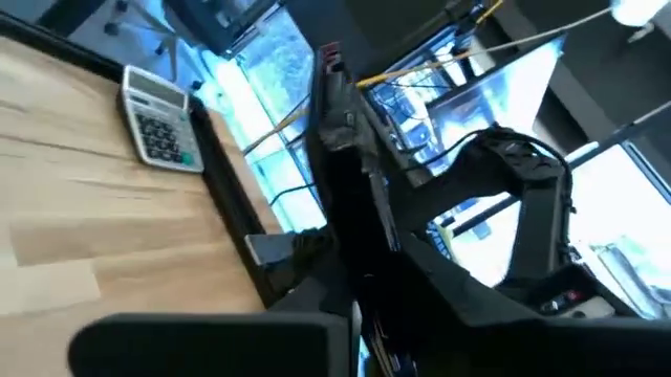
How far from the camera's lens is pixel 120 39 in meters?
2.071

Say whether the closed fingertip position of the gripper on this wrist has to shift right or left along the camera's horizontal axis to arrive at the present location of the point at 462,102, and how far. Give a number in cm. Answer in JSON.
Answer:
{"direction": "right", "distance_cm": 25.6}

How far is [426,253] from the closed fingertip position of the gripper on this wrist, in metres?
0.029

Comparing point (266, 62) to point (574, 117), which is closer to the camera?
point (574, 117)

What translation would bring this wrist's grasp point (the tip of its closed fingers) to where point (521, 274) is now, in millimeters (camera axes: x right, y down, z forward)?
(156, 56, 197)

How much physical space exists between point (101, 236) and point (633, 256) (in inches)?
124.14

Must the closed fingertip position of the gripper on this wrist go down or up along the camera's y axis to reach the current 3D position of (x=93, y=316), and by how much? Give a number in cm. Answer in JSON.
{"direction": "down", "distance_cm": 8.8}

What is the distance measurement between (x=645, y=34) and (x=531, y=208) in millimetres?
2883

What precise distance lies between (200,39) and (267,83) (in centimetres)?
118.2

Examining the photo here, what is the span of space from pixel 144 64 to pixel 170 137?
208.0 cm

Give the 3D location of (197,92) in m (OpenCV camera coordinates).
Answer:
(-1.095, -0.777, 2.624)

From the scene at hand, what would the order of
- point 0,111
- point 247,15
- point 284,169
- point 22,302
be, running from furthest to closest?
1. point 284,169
2. point 247,15
3. point 0,111
4. point 22,302

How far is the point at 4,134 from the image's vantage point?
310 millimetres

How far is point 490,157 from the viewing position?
420 mm

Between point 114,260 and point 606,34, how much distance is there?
10.224 feet

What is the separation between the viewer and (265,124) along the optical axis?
340.8cm

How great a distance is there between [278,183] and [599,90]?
2.648m

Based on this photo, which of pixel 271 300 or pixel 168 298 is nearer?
pixel 168 298

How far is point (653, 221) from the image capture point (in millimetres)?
2369

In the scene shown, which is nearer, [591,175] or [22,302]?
[22,302]

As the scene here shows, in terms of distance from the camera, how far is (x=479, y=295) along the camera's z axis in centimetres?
6.5

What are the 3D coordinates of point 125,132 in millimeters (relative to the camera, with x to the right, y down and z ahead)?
(-287, -81, 453)

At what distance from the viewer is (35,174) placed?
0.315 metres

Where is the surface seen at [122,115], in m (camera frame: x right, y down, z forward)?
(-0.299, -0.106, 0.465)

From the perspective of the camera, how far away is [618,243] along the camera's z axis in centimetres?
242.9

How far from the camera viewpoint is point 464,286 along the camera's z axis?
0.226 feet

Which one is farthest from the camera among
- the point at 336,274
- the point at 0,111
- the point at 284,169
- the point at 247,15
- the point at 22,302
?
the point at 284,169
